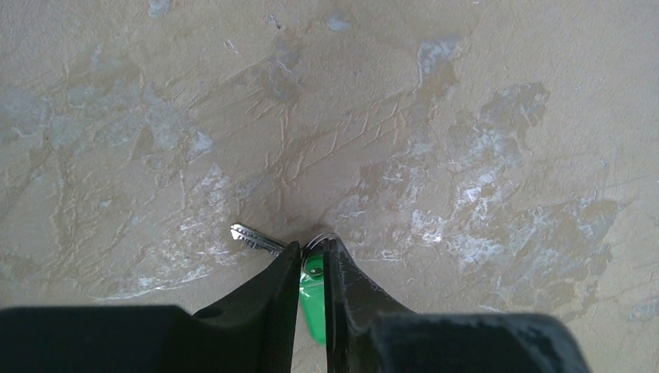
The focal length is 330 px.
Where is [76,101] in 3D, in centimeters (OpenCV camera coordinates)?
(-10.1, -3.4, 12.9)

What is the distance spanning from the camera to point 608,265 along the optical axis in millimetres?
196

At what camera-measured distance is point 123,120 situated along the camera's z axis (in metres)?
0.134

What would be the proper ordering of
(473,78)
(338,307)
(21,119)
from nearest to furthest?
(338,307), (21,119), (473,78)

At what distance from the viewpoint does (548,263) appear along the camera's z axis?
0.615ft

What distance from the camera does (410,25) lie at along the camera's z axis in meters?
0.148

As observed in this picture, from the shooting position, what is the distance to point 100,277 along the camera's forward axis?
14.3 centimetres

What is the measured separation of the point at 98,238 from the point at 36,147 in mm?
43

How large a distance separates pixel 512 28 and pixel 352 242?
12.8cm

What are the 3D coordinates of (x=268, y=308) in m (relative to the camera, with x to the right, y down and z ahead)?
(-0.015, 0.027, 0.075)

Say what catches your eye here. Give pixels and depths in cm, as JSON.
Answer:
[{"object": "green plastic tag", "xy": [313, 298], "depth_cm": 15.7}, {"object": "small key", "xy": [257, 238], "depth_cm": 15.3}]

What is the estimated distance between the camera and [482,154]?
166 mm

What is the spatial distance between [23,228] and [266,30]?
12.8 centimetres

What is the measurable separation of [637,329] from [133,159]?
0.303 metres

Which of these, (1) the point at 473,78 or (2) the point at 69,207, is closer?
(2) the point at 69,207

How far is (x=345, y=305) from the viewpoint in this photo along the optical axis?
0.260 ft

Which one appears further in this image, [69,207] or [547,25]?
[547,25]

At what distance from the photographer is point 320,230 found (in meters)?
0.158
